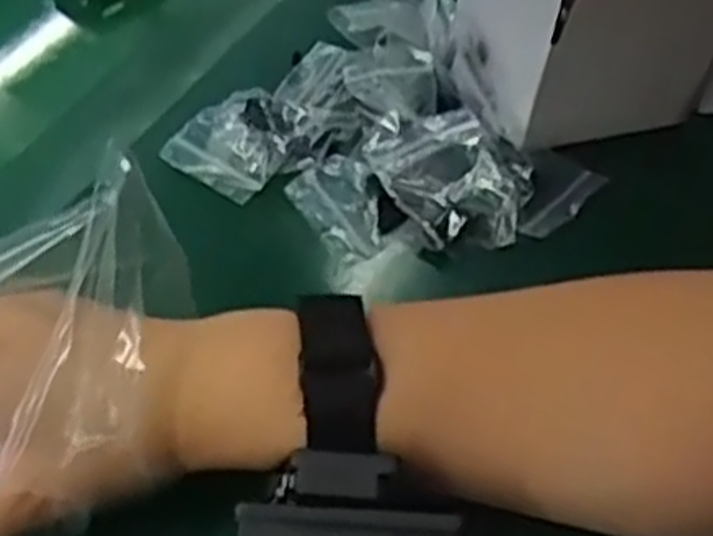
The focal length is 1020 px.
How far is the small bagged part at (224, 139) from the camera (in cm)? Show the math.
Edges: (187, 175), (269, 92)
Actual size ≈ 5.4 cm
Size in the image = √((269 − 187)² + (175 − 92)²) = 117 px
Depth = focal length × actual size ÷ size in the image = 1020 × 5.4 ÷ 117 = 47.1 cm
